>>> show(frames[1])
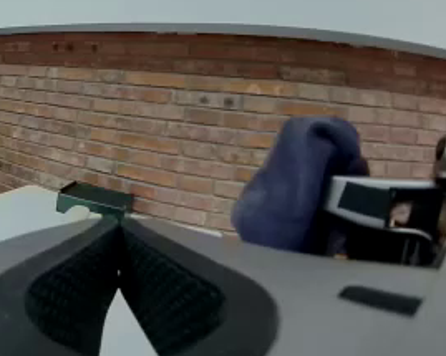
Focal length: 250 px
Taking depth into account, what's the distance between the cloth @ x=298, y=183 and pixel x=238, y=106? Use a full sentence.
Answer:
The distance from the cloth @ x=298, y=183 to pixel x=238, y=106 is 71.8 centimetres.
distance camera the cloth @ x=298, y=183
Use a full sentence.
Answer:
The depth at the cloth @ x=298, y=183 is 19.6 centimetres.
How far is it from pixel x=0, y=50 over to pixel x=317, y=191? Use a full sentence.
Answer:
The segment joining pixel x=0, y=50 and pixel x=317, y=191 has a length of 136.8 centimetres.
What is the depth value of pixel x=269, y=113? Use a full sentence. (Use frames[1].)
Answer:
Measured from the camera, pixel x=269, y=113 is 88.1 centimetres away.
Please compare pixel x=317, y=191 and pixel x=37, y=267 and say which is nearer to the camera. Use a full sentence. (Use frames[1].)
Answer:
Checking pixel x=317, y=191 against pixel x=37, y=267, the one with less depth is pixel x=37, y=267.
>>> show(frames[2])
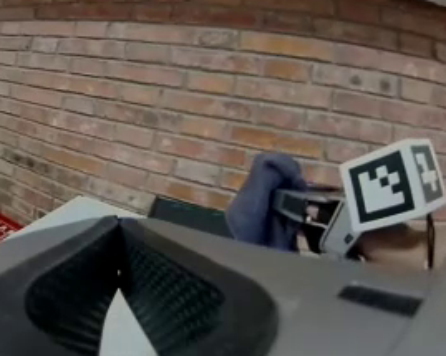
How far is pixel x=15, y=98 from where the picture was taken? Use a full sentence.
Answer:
From the lens, pixel x=15, y=98 is about 62.4 centimetres away.
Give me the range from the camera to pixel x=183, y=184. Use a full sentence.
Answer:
The depth of pixel x=183, y=184 is 69.2 centimetres.
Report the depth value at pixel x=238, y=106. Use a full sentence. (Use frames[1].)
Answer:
The image puts pixel x=238, y=106 at a depth of 87.1 centimetres.
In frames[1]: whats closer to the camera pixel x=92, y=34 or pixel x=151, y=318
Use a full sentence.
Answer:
Between pixel x=92, y=34 and pixel x=151, y=318, the one that comes first in depth is pixel x=151, y=318.
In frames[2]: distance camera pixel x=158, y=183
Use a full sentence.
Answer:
Pixel x=158, y=183 appears at a camera distance of 69.2 centimetres.
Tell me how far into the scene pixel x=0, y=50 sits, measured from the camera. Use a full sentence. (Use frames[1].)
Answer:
Relative to the camera, pixel x=0, y=50 sits at a depth of 76.2 centimetres.
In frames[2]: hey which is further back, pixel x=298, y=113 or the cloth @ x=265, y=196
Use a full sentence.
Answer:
Ranking pixel x=298, y=113 and the cloth @ x=265, y=196 by depth, the farther comes out as pixel x=298, y=113.
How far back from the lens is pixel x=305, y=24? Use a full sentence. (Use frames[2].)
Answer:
The image puts pixel x=305, y=24 at a depth of 58.3 centimetres.
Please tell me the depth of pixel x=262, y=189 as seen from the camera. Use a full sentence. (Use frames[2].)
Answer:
Pixel x=262, y=189 appears at a camera distance of 35.5 centimetres.
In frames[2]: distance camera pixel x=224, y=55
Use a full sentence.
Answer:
Pixel x=224, y=55 appears at a camera distance of 60.1 centimetres.
